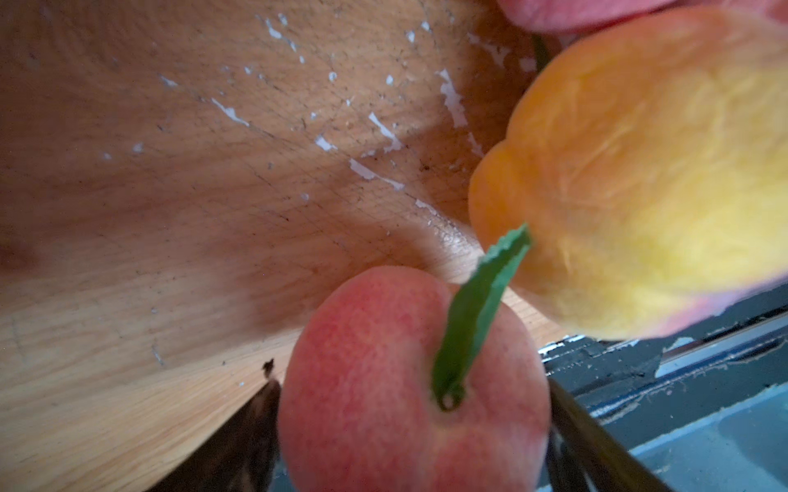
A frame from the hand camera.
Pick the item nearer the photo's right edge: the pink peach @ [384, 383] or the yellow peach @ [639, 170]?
The yellow peach
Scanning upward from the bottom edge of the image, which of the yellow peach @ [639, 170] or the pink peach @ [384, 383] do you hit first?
The pink peach
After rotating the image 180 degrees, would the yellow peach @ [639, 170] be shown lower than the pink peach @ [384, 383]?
Yes
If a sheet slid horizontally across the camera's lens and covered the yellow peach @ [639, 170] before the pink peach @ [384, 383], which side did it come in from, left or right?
Right
